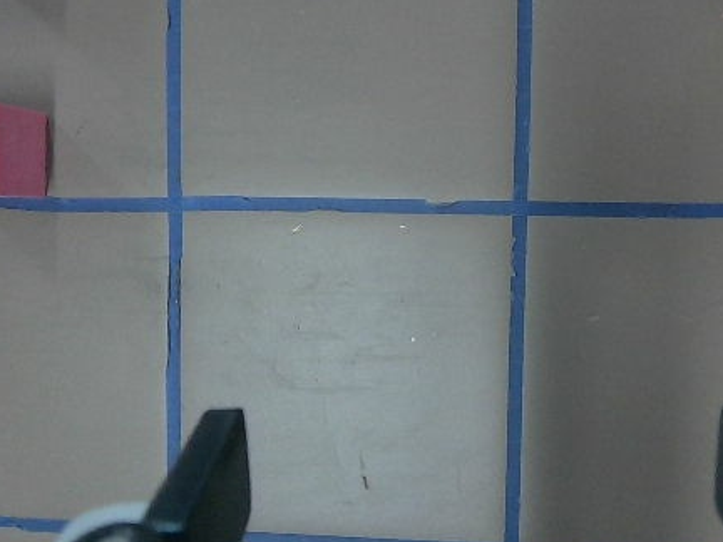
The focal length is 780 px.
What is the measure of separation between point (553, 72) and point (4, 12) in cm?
38.5

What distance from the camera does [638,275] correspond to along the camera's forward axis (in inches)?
20.00

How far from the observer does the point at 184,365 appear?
0.567m

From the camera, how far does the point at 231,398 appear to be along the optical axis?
22.19 inches

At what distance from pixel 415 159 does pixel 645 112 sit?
15.5 centimetres

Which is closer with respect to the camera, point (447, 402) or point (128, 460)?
point (447, 402)

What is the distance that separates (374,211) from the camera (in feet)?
1.750

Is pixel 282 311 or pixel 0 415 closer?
pixel 282 311

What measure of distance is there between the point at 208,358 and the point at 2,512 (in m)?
0.195

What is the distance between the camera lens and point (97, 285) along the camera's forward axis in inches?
22.49

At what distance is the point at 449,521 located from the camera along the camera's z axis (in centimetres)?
54.6

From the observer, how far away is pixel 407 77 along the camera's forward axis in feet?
1.708

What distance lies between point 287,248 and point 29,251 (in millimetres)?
187

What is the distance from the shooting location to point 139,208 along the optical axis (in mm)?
561

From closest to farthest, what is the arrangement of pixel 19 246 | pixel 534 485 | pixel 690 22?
pixel 690 22, pixel 534 485, pixel 19 246

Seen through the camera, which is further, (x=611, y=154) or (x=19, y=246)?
(x=19, y=246)

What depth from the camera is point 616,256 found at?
0.509 meters

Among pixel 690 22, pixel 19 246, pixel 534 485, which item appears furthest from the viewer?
pixel 19 246

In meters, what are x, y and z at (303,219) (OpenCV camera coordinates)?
(-0.039, -0.035, 0.542)

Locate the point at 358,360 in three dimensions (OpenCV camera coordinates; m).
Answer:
(-0.001, 0.062, 0.546)

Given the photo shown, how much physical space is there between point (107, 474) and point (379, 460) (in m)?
0.197

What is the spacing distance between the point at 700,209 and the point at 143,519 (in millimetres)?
466

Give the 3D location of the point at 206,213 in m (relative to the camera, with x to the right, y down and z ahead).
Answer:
(-0.107, -0.040, 0.553)
